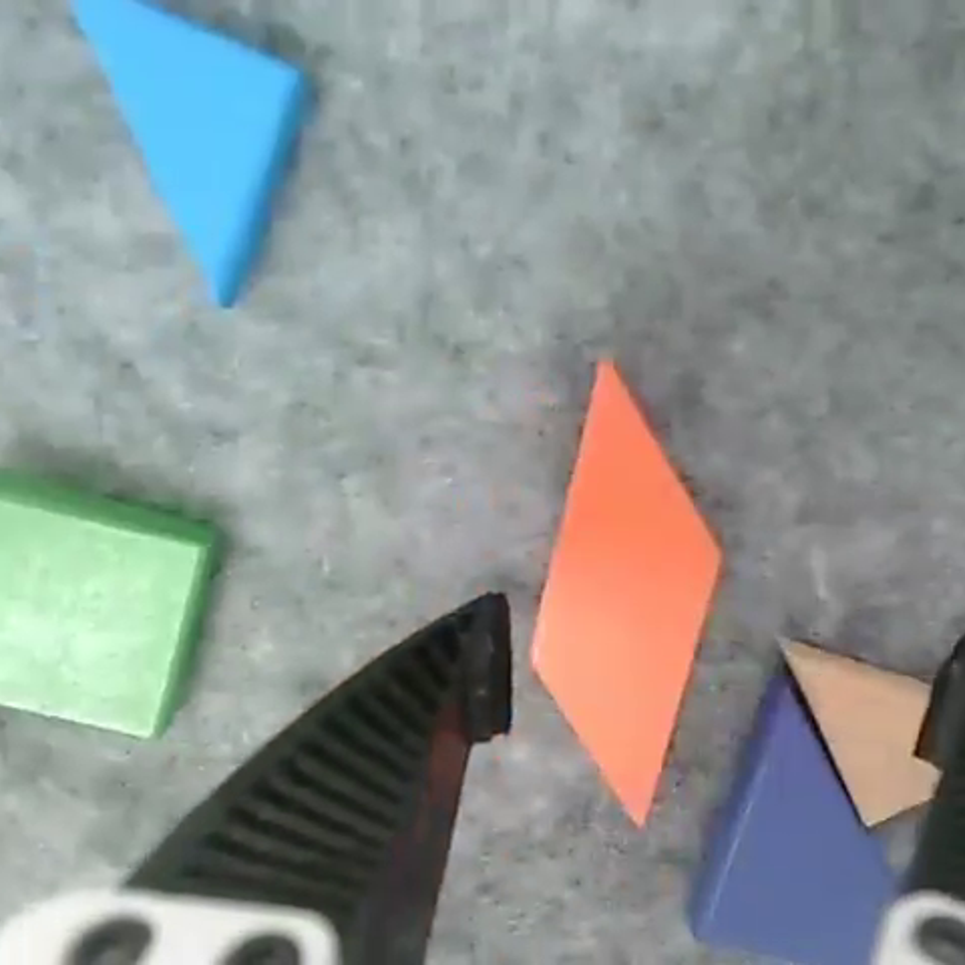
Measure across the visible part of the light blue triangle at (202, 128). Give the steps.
Actual span: about 2.6 cm
Edge pixels: (144, 156), (306, 80)
Span in pixels = sqrt((306 - 144)^2 + (156 - 80)^2) = 179 px
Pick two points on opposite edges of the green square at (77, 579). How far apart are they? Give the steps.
Actual span: about 3.7 cm
Edge pixels: (45, 716), (97, 495)
Span in pixels = sqrt((97 - 45)^2 + (716 - 495)^2) = 227 px
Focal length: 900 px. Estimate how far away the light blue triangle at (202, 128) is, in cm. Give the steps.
Distance = focal length * actual span / span in pixels = 900 * 2.6 / 179 = 13.1 cm
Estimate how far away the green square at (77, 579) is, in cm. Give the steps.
Distance = focal length * actual span / span in pixels = 900 * 3.7 / 227 = 14.7 cm
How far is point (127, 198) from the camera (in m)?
0.14
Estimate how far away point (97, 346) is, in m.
0.14
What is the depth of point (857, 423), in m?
0.15
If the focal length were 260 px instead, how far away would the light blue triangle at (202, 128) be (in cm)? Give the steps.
Distance = focal length * actual span / span in pixels = 260 * 2.6 / 179 = 3.8 cm
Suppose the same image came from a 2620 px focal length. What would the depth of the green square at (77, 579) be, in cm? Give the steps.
Distance = focal length * actual span / span in pixels = 2620 * 3.7 / 227 = 42.7 cm
